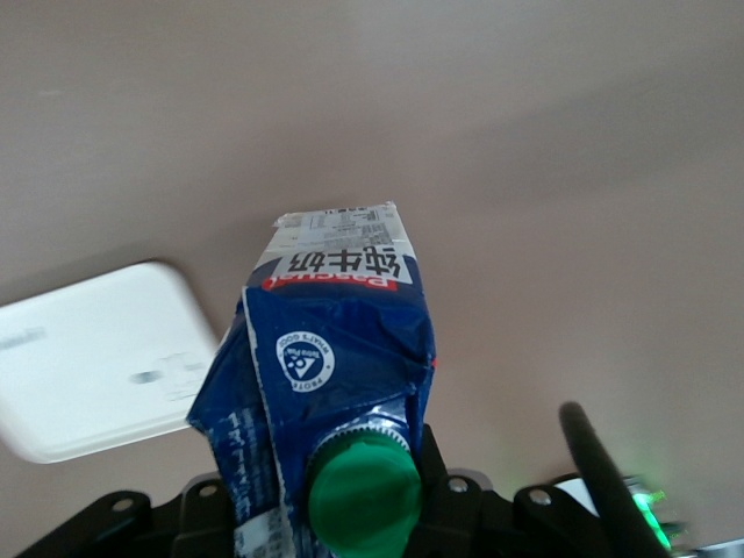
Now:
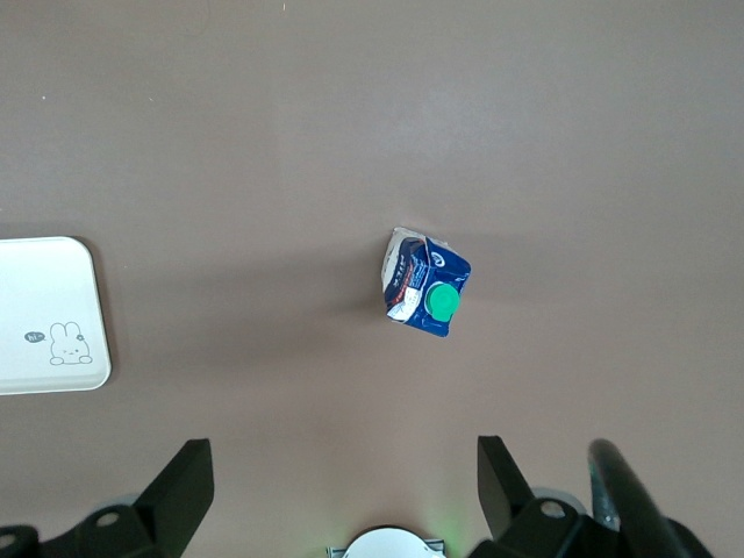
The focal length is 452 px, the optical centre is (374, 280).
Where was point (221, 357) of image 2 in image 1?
hidden
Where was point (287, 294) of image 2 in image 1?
[419, 267]
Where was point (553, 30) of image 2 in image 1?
out of view
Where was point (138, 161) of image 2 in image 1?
[195, 145]
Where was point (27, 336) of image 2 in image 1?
[132, 379]
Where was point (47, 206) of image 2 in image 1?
[103, 231]
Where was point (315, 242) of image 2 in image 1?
[443, 195]
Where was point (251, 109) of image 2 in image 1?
[325, 34]
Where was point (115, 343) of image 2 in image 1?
hidden
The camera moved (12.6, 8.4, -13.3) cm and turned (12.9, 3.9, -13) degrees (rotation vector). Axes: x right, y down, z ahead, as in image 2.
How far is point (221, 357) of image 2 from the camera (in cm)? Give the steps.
Match in image 1: hidden, so can't triangulate
Depth by eye ≈ 64.0 cm
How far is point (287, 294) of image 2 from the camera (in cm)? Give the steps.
Match in image 1: (419, 267)
Lens distortion: small
With the camera's turn undone = (419, 267) rotated by (-12.9, -3.9, 13) degrees = (379, 376)
Parallax in x = 379 − 287 = 92 px
Pixels from centre = 379 − 374 = 5 px
Depth = (focal length × move right − pixels from centre × move ahead) ÷ parallax = (452 × 12.6 − 5 × (-13.3)) ÷ 92 = (5695.2 − (-66.5)) ÷ 92 = 5761.7 ÷ 92 = 62.6 cm
